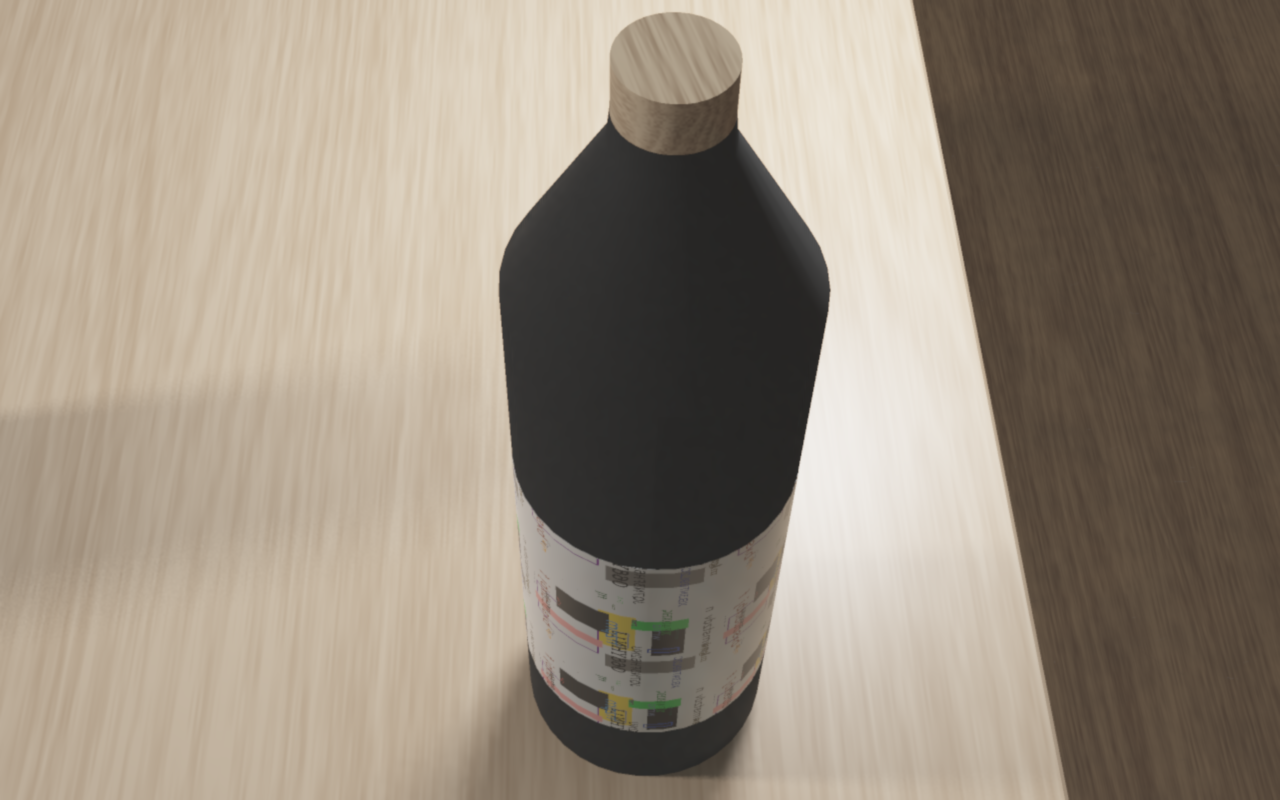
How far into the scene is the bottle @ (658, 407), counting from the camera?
39cm
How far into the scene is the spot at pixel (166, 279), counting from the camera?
72cm
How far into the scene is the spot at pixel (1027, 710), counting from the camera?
60cm
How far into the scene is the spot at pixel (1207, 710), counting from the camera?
152cm
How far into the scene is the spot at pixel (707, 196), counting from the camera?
37cm
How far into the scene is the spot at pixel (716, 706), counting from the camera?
55cm
